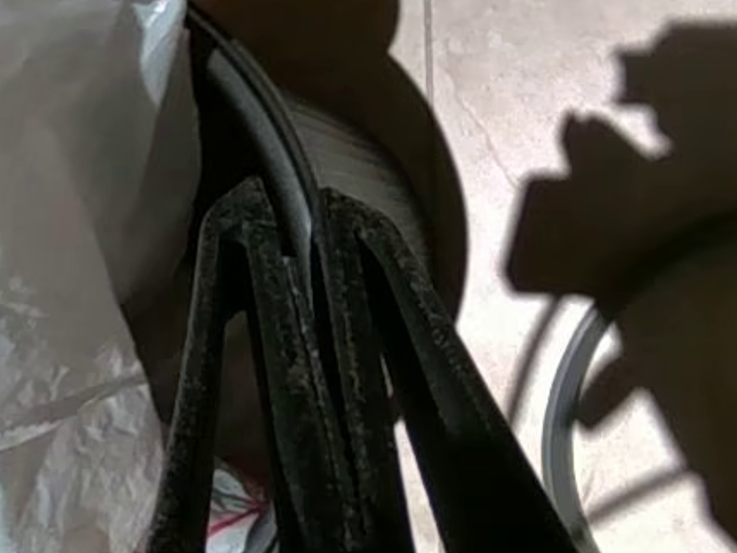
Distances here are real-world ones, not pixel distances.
How far are the spot at [624, 40] and the spot at [502, 200] from each other? Reply in plain English.

~0.097 meters

how far is the spot at [533, 311] from the spot at [622, 397] in real life
Reply in plain English.

Looks like 0.060 meters.

Estimate, in the real 3D scene, the distance from the spot at [727, 428] to the spot at [303, 52]. Reply in plain English.

approx 0.289 meters

For this image, determine the depth of the spot at [624, 40]. Reply in plain English.

It's about 0.564 meters away.

What's the depth to the spot at [629, 162]? Reply in plain English.

I'd say 0.568 meters.

Tell me the distance between the camera and the spot at [303, 52]. Reply in plain English.

Its depth is about 0.607 meters.

